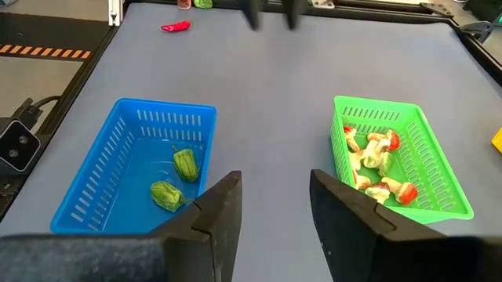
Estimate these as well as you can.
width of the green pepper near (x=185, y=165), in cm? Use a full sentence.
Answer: For the green pepper near (x=185, y=165), the width is 2.1cm.
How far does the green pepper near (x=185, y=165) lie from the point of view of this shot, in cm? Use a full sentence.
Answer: Along the camera's viewing axis, the green pepper near (x=185, y=165) is 27.9cm out.
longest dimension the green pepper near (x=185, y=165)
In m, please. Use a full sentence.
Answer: At full length, the green pepper near (x=185, y=165) measures close to 0.036m.
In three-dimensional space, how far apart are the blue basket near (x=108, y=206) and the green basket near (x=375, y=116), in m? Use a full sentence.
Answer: The straight-line distance between the blue basket near (x=108, y=206) and the green basket near (x=375, y=116) is 0.337m.
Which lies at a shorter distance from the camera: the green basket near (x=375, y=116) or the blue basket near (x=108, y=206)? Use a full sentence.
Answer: In the depth comparison of the green basket near (x=375, y=116) and the blue basket near (x=108, y=206), the closer one is the blue basket.
